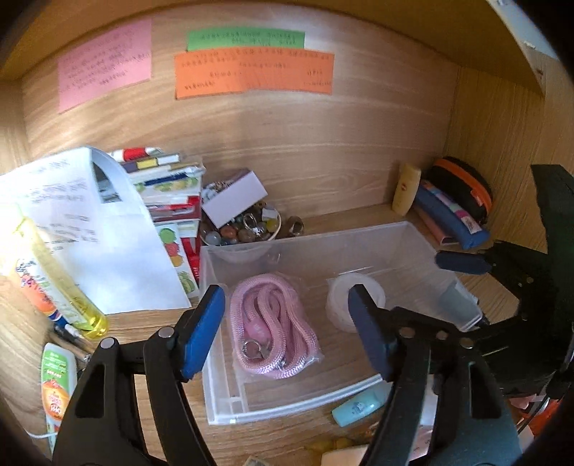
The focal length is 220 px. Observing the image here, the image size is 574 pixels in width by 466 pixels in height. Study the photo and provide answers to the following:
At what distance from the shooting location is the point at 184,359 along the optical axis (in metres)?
0.063

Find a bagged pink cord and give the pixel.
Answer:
(273, 323)

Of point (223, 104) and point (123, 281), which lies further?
point (223, 104)

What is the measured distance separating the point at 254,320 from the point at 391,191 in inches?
14.72

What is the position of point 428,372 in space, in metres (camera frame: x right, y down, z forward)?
(0.044, 0.044, 0.047)

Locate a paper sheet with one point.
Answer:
(90, 233)

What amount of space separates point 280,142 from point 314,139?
0.053 meters

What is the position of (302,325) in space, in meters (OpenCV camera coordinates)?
(0.015, 0.089, 0.195)

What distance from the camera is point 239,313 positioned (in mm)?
205

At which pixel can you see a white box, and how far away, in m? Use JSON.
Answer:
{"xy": [237, 201], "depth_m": 0.243}

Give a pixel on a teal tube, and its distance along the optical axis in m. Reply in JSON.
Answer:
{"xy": [359, 405], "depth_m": 0.144}

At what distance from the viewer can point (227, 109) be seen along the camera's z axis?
0.238 metres

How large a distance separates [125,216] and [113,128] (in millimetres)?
159

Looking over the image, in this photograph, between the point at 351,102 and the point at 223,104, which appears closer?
the point at 223,104

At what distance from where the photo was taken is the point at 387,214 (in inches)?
15.86

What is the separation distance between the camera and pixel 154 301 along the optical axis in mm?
217

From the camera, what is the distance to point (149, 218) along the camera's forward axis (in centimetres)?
15.0

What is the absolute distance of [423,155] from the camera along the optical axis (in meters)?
0.385

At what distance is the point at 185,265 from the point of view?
8.60 inches

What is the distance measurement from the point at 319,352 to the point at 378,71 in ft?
1.262

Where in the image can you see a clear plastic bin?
[230,405]

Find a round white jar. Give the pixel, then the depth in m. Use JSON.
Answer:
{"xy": [341, 298], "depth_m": 0.220}
